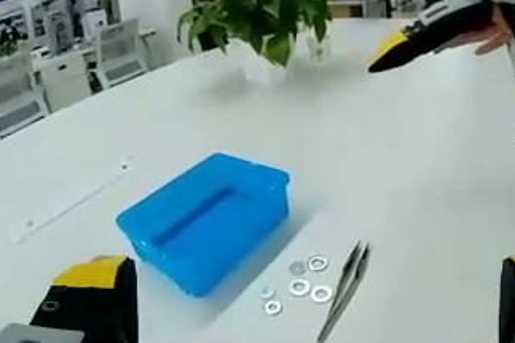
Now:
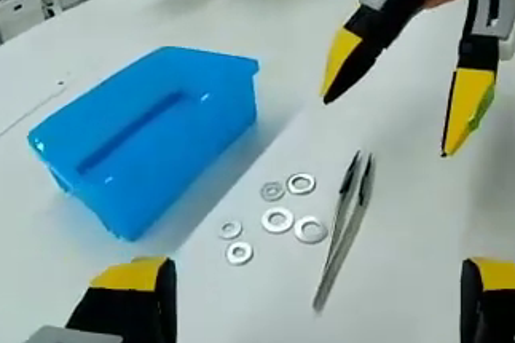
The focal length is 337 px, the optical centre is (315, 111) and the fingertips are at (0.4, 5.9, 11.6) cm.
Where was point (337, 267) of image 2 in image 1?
[336, 319]
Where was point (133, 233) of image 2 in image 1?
[200, 292]
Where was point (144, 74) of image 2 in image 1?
[202, 175]
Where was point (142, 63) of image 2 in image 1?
[199, 167]
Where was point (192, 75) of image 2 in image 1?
[238, 178]
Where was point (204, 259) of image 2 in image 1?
[249, 311]
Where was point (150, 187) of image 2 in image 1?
[214, 263]
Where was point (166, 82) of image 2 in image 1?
[219, 181]
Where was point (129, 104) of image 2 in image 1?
[191, 197]
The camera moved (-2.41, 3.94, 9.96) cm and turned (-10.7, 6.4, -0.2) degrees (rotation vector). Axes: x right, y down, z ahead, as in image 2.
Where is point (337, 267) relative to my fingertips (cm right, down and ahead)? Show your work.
Same point in image 1: (336, 319)
Lens distortion: noticeable, but triangulation still works here
Corrected for the turn = (336, 319) rotated by (10.7, -6.4, 0.2) degrees = (297, 240)
Shift in x = 297 - 337 = -40 px
Pixels from centre = 297 - 315 = -18 px
Depth = (focal length * move right - pixels from centre * move ahead) / shift = (337 * (-2.41) - (-18) * 9.96) / (-40) = (-812.17 - (-179.28)) / (-40) = -632.89 / (-40) = 15.8 cm
Right of the camera: about 1.1 cm
Down from the camera: about 7.9 cm
From the fingertips = (right, down, depth) - fingertips = (1.1, 7.9, 15.8) - (0.4, 5.9, 11.6) = (0.7, 2.0, 4.2) cm
Is that point where the fingertips would close? no
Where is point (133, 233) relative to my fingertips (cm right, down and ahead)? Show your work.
Same point in image 1: (200, 292)
Lens distortion: too large to triangulate
Depth: about 17.5 cm
Right of the camera: about -11.2 cm
Down from the camera: about 7.5 cm
From the fingertips = (right, down, depth) - fingertips = (-11.2, 7.5, 17.5) - (0.4, 5.9, 11.6) = (-11.6, 1.6, 5.9) cm
Is that point where the fingertips would close? no
